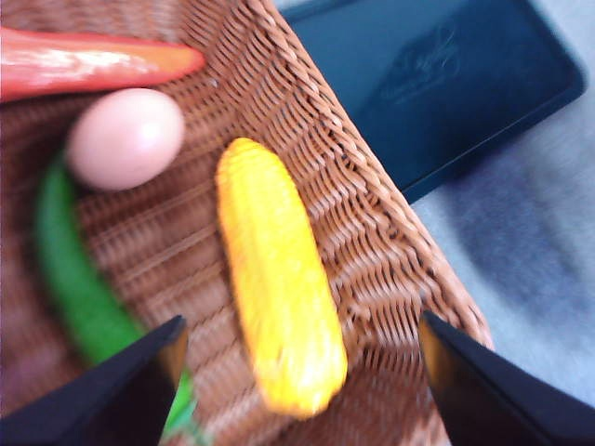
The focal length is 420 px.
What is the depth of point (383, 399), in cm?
21.2
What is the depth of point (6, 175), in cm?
22.6
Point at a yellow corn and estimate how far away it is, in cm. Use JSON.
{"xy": [279, 307], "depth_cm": 19.4}
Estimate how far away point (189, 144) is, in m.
0.257
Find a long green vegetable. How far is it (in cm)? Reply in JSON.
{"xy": [78, 289], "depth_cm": 19.2}
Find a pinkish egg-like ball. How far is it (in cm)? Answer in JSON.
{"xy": [126, 137], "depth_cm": 21.0}
